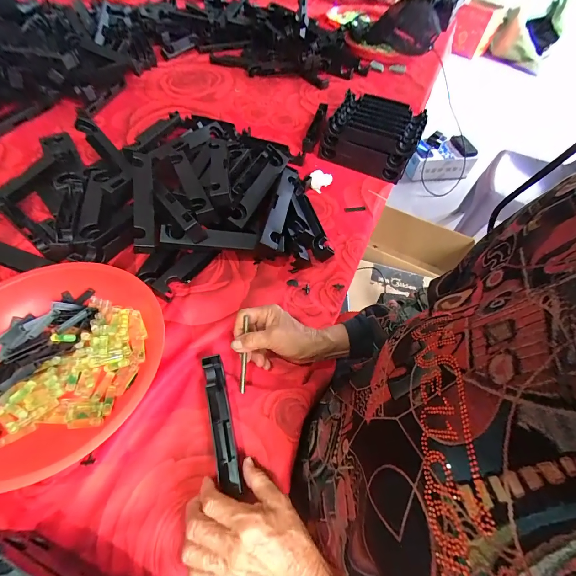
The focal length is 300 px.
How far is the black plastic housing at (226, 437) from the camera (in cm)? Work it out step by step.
Endpoints: (204, 357), (237, 500)
True size ≈ 17.7 cm
Size in the image = √((237 − 204)² + (500 − 357)²) = 147 px
Depth = focal length × true size ÷ size in the image = 300 × 17.7 ÷ 147 = 36.1 cm
